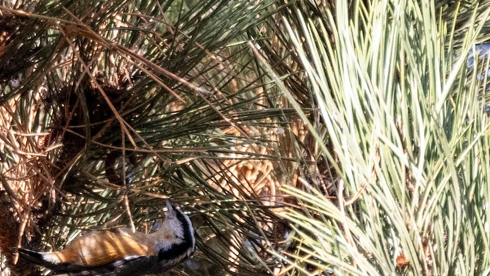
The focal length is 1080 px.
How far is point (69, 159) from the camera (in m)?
0.60
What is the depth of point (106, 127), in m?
0.58
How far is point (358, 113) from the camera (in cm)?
44.9
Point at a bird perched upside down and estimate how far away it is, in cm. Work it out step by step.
Pixel: (119, 252)
Edge pixels: (20, 257), (193, 238)
Apparent span = sqrt((193 - 20)^2 + (257 - 238)^2) = 174 px
Physical span: about 11.0 cm
Depth = focal length * physical span / apparent span = 1080 * 11.0 / 174 = 68.3 cm
